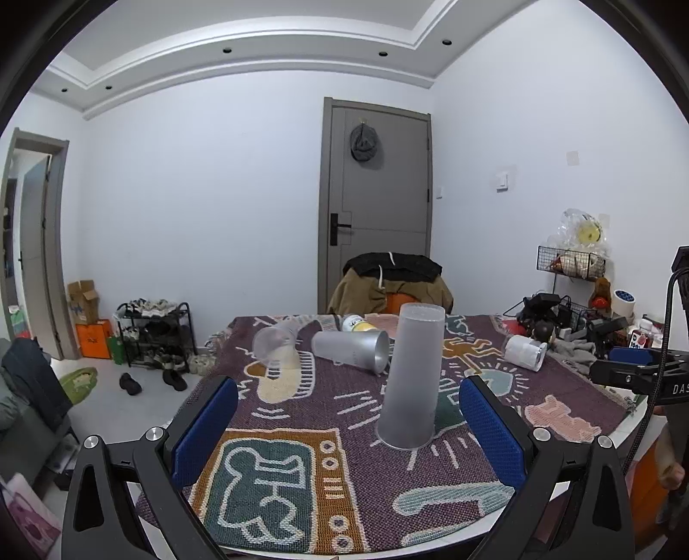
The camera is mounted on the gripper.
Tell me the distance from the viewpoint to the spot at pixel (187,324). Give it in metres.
1.8 m

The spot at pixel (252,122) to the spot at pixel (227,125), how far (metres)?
0.2 m

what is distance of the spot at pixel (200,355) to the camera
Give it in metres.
1.8 m

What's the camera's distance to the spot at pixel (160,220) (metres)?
1.6 m

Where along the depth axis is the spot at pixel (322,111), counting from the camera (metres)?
1.6 m

